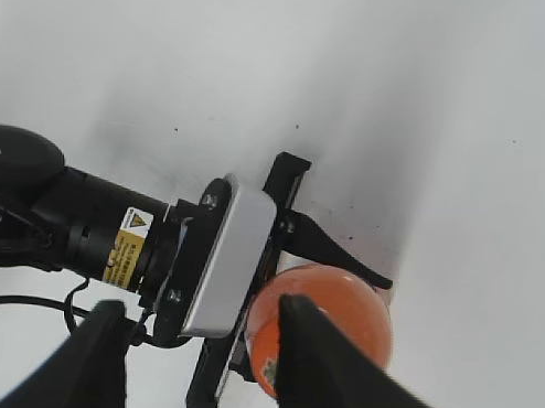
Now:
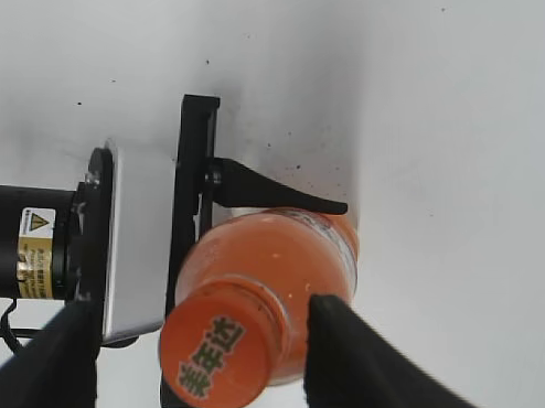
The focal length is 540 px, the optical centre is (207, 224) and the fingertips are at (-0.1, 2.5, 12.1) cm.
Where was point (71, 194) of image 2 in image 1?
[166, 206]
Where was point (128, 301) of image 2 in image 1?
[210, 307]
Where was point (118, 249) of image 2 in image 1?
[215, 264]
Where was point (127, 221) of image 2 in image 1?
[229, 242]
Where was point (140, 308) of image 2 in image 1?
[217, 314]
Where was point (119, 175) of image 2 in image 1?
[234, 205]
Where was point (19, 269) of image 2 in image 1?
[111, 256]
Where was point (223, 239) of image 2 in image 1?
[300, 280]
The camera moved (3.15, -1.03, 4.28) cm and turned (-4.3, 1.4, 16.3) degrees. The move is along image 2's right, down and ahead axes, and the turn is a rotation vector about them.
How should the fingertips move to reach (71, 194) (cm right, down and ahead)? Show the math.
In image 1: (166, 206)
Lens distortion: small
Without the rotation = (166, 206) rotated by (4.3, -1.4, -16.3) degrees = (143, 180)
Parallax in x = 143 − 71 = 72 px
Pixels from centre = 143 − 207 = -64 px
Depth = (focal length × move right − pixels from centre × move ahead) ÷ parallax = (540 × 3.15 − (-64) × 4.28) ÷ 72 = (1701 − (-273.92)) ÷ 72 = 1974.92 ÷ 72 = 27.4 cm
Right of the camera = (x − centre x) × depth ÷ focal length = (71 − 207) × 27.4 ÷ 540 = -6.9 cm
Down from the camera = (y − centre y) × depth ÷ focal length = (194 − 224) × 27.4 ÷ 540 = -1.5 cm
Offset = (right, down, depth) − fingertips = (-6.9, -1.5, 27.4) − (-0.1, 2.5, 12.1) = (-6.8, -4.0, 15.3) cm
Would the fingertips close on that exact spot? no
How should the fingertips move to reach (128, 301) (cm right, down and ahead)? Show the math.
In image 1: (210, 307)
Lens distortion: small
Without the rotation = (210, 307) rotated by (4.3, -1.4, -16.3) degrees = (214, 264)
Parallax in x = 214 − 128 = 86 px
Pixels from centre = 214 − 207 = 7 px
Depth = (focal length × move right − pixels from centre × move ahead) ÷ parallax = (540 × 3.15 − 7 × 4.28) ÷ 86 = (1701 − 29.96) ÷ 86 = 1671.04 ÷ 86 = 19.4 cm
Right of the camera = (x − centre x) × depth ÷ focal length = (128 − 207) × 19.4 ÷ 540 = -2.8 cm
Down from the camera = (y − centre y) × depth ÷ focal length = (301 − 224) × 19.4 ÷ 540 = 2.8 cm
Offset = (right, down, depth) − fingertips = (-2.8, 2.8, 19.4) − (-0.1, 2.5, 12.1) = (-2.7, 0.3, 7.3) cm
Would the fingertips close on that exact spot? no
